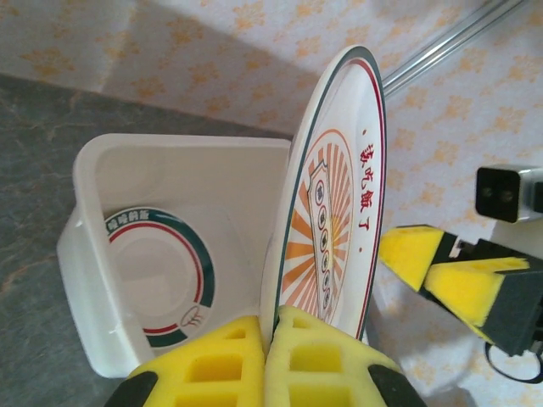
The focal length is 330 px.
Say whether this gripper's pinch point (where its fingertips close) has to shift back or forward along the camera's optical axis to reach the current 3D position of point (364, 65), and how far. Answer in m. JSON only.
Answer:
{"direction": "forward", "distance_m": 0.059}

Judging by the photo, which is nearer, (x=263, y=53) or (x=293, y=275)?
(x=293, y=275)

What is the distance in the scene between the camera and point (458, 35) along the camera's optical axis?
665 mm

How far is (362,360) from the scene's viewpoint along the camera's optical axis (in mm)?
64

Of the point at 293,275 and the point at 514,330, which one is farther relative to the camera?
the point at 514,330

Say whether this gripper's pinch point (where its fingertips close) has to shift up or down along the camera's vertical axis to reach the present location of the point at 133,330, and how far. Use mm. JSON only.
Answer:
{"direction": "down", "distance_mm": 56}

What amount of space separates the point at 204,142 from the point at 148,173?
73 millimetres

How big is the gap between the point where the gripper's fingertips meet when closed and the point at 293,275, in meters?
0.04

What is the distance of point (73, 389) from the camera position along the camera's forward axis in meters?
0.34

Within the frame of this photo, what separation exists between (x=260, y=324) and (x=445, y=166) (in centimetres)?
74.9

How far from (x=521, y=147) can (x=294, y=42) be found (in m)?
0.47

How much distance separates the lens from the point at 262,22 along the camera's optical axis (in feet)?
1.65

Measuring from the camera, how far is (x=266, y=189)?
541mm

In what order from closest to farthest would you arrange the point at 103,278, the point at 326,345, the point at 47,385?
1. the point at 326,345
2. the point at 103,278
3. the point at 47,385

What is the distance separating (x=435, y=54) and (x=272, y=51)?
1.227 ft

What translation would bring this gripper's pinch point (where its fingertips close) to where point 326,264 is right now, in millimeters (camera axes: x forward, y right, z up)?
(78, 29, 4)

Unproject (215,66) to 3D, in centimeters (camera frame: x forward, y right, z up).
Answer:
(55.5, -8.7, 23.0)

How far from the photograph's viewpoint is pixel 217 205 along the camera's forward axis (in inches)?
22.85

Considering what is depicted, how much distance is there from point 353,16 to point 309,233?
0.54 meters

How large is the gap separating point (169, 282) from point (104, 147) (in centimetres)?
22.0

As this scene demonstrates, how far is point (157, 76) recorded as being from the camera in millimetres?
532

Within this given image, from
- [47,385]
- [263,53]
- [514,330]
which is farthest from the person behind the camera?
[263,53]

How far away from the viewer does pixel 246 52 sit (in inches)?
21.66

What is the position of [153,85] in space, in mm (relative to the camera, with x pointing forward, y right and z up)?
(546, -188, 196)

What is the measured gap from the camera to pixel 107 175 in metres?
0.33

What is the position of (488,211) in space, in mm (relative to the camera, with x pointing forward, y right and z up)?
(268, 179, -6)

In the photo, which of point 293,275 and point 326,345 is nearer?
point 326,345
